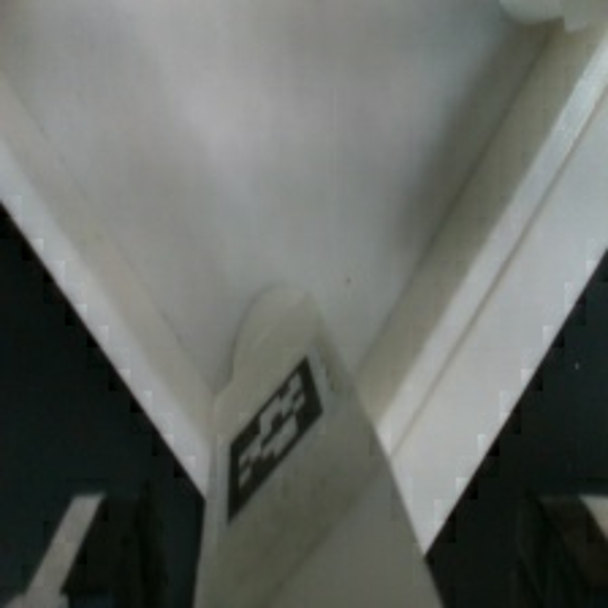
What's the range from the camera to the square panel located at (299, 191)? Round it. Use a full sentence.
The square panel located at (299, 191) appears at a camera distance of 0.14 meters.
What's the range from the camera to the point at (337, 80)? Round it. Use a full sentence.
The point at (337, 80) appears at a camera distance of 0.14 meters.
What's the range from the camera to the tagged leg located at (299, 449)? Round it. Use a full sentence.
The tagged leg located at (299, 449) appears at a camera distance of 0.08 meters.
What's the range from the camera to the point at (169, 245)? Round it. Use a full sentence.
The point at (169, 245) appears at a camera distance of 0.13 meters.
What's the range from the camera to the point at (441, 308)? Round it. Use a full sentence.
The point at (441, 308) appears at a camera distance of 0.13 meters.
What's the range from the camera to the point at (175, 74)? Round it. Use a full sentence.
The point at (175, 74) appears at a camera distance of 0.13 meters.
